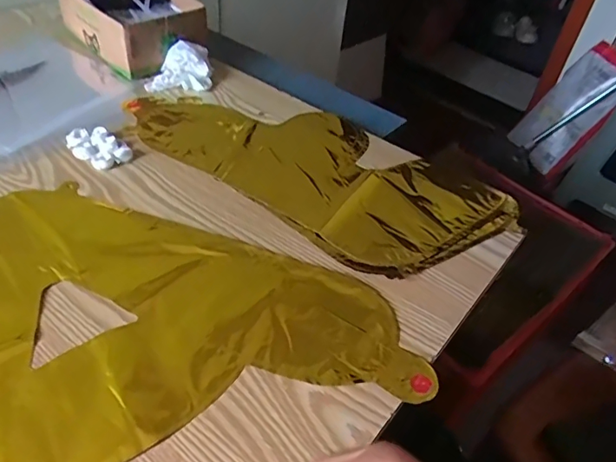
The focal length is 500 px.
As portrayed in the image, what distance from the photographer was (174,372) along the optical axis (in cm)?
34.6

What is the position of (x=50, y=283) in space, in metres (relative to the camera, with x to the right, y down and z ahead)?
(-0.204, 0.042, 0.396)

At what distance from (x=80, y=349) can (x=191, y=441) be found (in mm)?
108

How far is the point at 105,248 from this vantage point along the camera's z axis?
1.402 feet

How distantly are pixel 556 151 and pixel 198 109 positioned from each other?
182.6 centimetres

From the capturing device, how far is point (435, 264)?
0.449m

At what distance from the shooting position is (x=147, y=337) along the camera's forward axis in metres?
0.367

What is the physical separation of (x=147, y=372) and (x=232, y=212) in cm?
18.0

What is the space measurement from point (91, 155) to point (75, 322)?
21.4cm

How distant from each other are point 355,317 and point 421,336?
0.053 m

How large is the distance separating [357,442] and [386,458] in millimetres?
148

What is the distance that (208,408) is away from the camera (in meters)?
0.330

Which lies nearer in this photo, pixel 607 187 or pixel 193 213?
pixel 193 213

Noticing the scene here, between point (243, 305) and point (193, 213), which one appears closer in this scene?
point (243, 305)

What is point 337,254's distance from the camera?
448 mm

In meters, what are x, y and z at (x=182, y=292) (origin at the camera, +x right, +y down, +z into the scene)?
(-0.100, 0.049, 0.400)

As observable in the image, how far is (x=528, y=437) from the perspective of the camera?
2.304 ft

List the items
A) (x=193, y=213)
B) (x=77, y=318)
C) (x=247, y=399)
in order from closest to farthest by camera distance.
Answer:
(x=247, y=399) < (x=77, y=318) < (x=193, y=213)

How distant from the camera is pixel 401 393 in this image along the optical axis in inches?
13.61

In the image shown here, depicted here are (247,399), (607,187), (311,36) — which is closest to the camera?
(247,399)

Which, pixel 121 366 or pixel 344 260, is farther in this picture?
pixel 344 260

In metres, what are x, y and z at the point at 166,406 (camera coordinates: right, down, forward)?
(-0.093, 0.115, 0.327)

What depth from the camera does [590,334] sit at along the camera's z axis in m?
0.754
